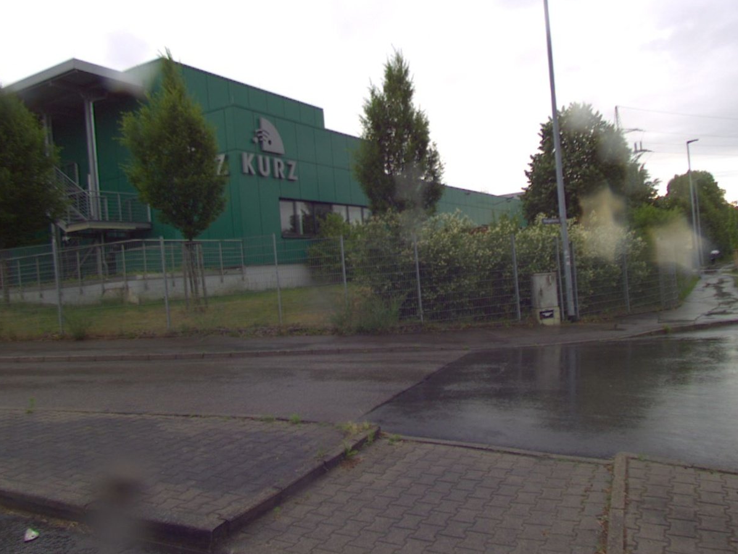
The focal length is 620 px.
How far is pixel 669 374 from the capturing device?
62.3 ft

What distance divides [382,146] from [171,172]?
5733 mm

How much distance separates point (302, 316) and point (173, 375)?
345cm

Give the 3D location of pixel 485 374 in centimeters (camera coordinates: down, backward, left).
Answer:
(239, -1552, -294)

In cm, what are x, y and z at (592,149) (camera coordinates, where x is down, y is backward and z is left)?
(-462, -2274, -839)

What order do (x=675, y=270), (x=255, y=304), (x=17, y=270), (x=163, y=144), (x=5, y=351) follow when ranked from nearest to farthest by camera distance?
(x=5, y=351) < (x=163, y=144) < (x=255, y=304) < (x=675, y=270) < (x=17, y=270)

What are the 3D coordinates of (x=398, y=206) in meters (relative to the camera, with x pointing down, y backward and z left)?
(-2.02, -18.13, -0.89)

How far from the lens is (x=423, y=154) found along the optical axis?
1732 cm

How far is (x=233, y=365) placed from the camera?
1078 cm

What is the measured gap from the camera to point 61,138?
2727cm

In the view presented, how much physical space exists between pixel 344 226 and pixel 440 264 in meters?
11.7

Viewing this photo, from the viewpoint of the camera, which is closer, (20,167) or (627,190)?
(20,167)

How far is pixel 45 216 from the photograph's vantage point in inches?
718

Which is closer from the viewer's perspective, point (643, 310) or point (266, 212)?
point (643, 310)

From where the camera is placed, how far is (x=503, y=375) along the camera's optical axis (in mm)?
15151

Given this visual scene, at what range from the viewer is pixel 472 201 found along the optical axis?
4992 cm

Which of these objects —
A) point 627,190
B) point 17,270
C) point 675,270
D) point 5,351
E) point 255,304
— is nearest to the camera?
point 5,351

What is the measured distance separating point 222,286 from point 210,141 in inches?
256

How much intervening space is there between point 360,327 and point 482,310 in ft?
13.2

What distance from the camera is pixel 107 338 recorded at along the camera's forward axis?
13.9m

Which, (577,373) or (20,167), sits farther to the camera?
(20,167)

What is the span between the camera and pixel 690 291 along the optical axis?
30.7m

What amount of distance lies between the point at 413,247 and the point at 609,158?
11.2 meters
